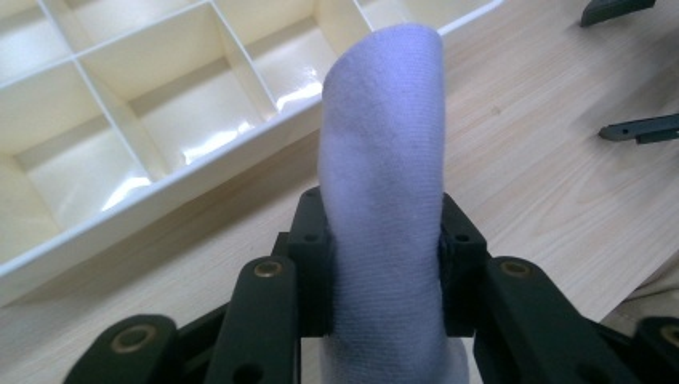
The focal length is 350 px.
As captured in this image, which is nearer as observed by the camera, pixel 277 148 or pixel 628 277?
pixel 277 148

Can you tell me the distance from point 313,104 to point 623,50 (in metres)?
0.262

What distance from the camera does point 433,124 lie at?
0.270ft

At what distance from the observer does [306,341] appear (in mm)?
186

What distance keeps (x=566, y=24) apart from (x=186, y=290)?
298 mm

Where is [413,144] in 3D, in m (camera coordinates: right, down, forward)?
(0.017, -0.011, 0.080)

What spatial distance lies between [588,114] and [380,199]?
234 mm

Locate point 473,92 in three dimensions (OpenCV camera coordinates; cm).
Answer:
(8.6, -6.4, 22.2)

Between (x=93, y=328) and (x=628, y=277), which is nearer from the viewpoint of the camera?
(x=93, y=328)

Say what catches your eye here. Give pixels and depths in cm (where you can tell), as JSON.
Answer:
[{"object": "sock", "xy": [385, 199], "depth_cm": 8.0}, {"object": "box", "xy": [160, 199]}]

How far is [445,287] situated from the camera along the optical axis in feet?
0.262

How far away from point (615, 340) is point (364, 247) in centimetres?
5.0

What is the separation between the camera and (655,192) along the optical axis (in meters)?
0.244

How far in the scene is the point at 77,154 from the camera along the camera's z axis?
17.0 centimetres

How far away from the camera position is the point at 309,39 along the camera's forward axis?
20.2 cm

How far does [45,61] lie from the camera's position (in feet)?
0.564

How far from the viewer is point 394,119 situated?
7.9cm

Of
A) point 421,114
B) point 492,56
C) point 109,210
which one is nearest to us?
point 421,114
